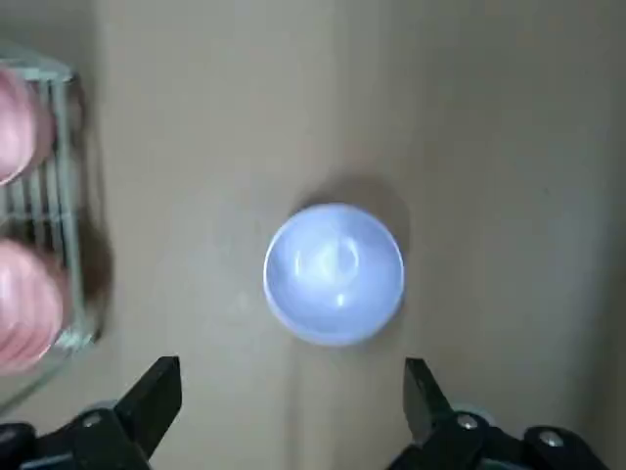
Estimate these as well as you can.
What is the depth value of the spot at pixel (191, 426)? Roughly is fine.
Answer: 48 centimetres.
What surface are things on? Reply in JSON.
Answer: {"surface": "plain, smooth", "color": "beige"}
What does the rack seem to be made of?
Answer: It seems to be made of metal wire, possibly with a coating.
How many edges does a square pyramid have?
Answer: A square pyramid has eight edges.
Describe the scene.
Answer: A shiny light purple-blue bowl sits alone on a plain beige surface. At the left edge is a wire rack holding pink, rounded dishes. Two black gripper fingers reach in from the bottom.
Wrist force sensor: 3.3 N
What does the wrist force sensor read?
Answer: It reads 3.3 N.
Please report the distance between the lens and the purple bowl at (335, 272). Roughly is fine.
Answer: 42 centimetres.
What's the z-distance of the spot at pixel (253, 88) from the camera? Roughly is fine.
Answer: 40 centimetres.
